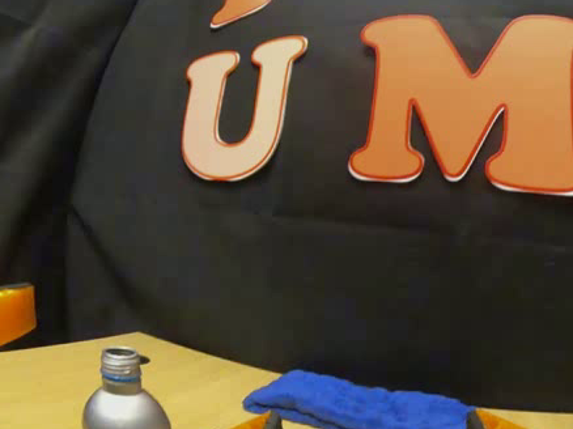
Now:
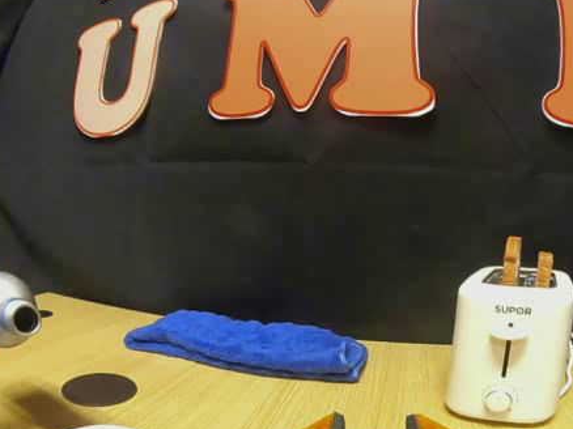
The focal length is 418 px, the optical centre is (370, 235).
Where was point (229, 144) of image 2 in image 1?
[367, 204]
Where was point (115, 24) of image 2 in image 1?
[232, 57]
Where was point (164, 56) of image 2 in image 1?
[292, 101]
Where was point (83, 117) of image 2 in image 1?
[194, 156]
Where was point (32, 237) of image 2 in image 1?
[126, 274]
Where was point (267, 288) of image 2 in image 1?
[399, 354]
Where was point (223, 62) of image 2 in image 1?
[366, 116]
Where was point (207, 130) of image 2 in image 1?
[343, 187]
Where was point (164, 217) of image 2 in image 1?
[288, 273]
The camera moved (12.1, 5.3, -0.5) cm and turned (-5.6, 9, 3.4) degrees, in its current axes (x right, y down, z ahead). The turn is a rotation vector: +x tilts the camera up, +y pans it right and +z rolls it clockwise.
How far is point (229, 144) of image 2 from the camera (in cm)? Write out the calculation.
In image 1: (367, 204)
Lens distortion: too large to triangulate
Estimated depth ≈ 63.2 cm
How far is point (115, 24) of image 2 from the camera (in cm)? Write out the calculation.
In image 1: (232, 57)
Lens distortion: too large to triangulate
Estimated depth ≈ 66.0 cm
